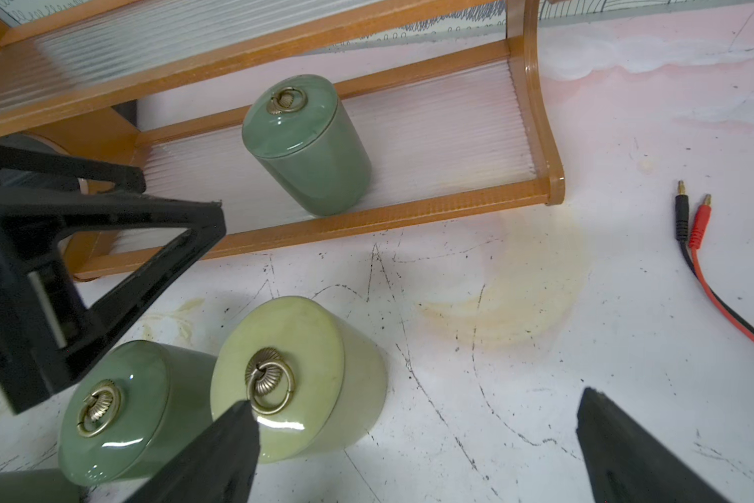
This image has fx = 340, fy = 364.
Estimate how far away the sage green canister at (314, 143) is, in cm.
25.9
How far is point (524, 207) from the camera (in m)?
0.288
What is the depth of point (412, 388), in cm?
24.5
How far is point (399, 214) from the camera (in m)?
0.287
